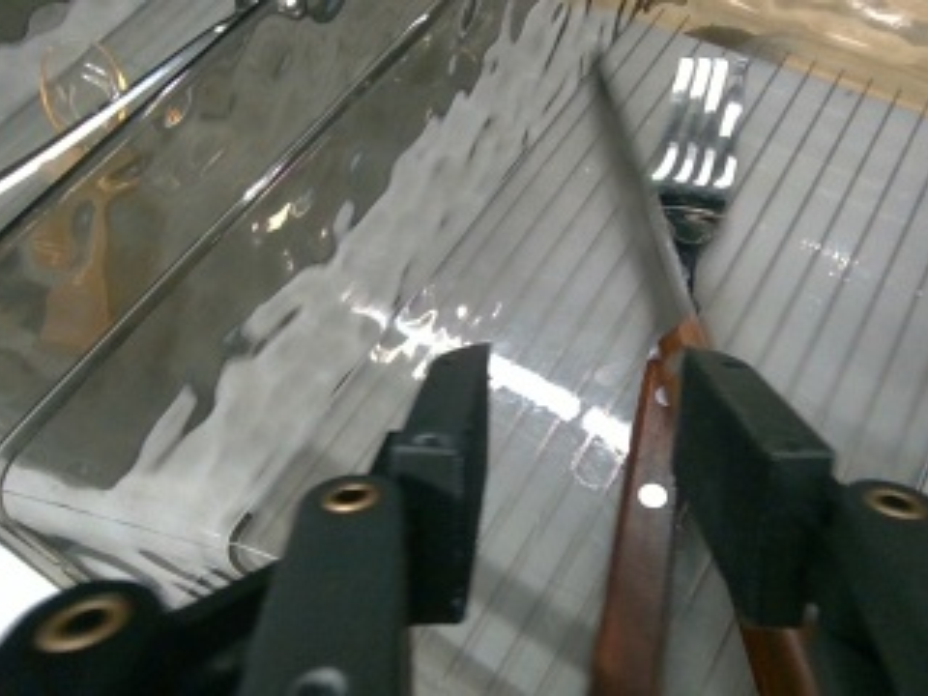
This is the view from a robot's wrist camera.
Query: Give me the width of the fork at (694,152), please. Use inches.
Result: 1.1
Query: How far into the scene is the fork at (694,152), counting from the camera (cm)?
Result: 21.3
